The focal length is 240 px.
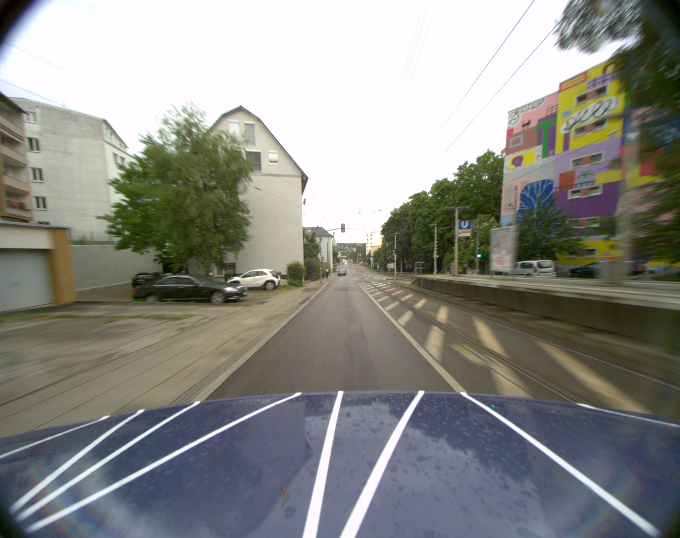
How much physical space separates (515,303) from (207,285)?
12.3m

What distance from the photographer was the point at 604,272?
6058 millimetres

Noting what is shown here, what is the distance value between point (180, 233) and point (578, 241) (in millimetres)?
30392

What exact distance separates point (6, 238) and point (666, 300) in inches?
683

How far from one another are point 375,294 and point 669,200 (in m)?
12.0

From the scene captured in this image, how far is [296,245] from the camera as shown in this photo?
24.9m

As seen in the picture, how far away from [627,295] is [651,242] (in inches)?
527

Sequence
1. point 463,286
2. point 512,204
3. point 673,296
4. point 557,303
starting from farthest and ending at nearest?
point 512,204, point 463,286, point 557,303, point 673,296

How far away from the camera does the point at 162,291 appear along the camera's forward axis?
1071 centimetres

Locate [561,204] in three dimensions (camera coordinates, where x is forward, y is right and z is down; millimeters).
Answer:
(22887, 21118, -6440)

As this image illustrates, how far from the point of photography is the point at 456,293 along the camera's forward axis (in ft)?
34.3

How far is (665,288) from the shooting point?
4170 mm

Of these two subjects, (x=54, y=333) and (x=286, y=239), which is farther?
(x=286, y=239)

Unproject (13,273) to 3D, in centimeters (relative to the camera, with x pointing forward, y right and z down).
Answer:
(885, -1214, 6)

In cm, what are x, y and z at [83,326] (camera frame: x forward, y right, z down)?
(673, -727, 155)

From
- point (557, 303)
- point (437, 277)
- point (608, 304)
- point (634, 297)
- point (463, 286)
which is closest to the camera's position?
point (634, 297)

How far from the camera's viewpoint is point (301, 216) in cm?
2478

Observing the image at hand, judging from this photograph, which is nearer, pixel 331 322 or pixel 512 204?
pixel 331 322

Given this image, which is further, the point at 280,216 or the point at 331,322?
the point at 280,216

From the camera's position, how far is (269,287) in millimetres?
16776

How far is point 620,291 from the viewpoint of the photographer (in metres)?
3.96

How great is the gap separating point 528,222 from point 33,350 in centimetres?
3402

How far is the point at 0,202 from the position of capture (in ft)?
71.1
